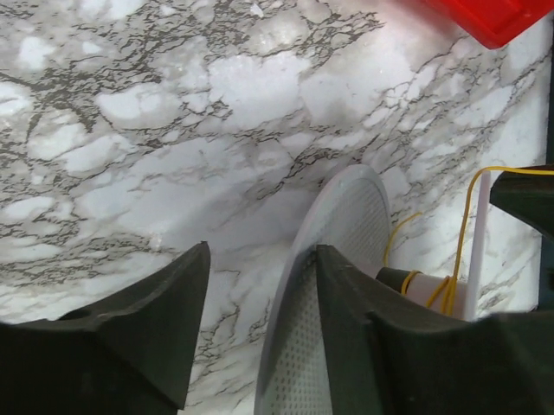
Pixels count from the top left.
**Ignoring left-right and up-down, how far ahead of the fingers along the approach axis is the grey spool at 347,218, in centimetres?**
4.1 centimetres

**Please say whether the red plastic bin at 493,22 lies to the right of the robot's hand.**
Yes

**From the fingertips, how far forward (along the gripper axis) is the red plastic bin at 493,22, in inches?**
6.2 inches

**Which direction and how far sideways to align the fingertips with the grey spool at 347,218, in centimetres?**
4.6 centimetres right

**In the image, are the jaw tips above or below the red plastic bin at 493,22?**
Below

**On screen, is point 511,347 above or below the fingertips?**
Below

